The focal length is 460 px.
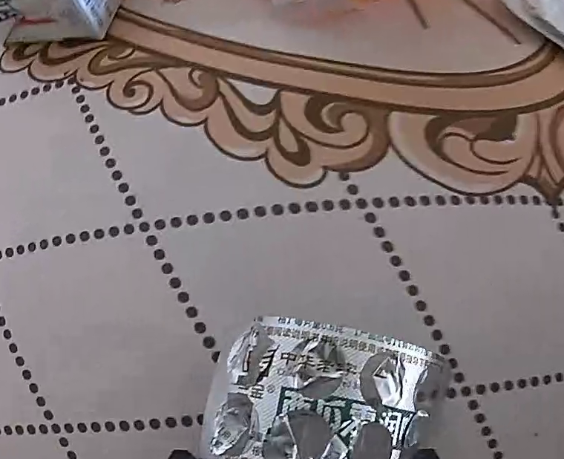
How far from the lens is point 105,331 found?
0.121m

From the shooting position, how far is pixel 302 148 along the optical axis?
130mm

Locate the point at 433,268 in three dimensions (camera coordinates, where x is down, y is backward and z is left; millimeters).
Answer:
(10, -123, -42)

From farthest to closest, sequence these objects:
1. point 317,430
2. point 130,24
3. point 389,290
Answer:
point 130,24, point 389,290, point 317,430

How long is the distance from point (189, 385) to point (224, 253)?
3.8 centimetres

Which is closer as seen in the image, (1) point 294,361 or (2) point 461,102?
(1) point 294,361

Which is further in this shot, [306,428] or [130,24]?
[130,24]

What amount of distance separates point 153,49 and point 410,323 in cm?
11.8

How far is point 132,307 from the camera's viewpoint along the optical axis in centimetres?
12.3

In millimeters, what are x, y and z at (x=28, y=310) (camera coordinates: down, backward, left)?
(21, -123, 78)

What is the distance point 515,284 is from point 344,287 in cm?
5.2

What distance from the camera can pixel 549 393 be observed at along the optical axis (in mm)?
116

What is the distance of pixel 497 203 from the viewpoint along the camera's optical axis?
0.416ft

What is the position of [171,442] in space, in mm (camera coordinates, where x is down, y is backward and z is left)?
(58, -115, 32)

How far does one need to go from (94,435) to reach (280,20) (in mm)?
142

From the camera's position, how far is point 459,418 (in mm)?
114

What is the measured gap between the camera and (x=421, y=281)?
0.122m

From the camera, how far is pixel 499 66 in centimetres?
13.7

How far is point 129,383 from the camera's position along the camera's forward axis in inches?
4.66

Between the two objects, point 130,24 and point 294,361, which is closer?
point 294,361

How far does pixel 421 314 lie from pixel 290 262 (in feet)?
0.128

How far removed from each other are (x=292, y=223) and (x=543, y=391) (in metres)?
0.091

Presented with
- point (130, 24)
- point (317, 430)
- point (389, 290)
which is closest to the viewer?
point (317, 430)
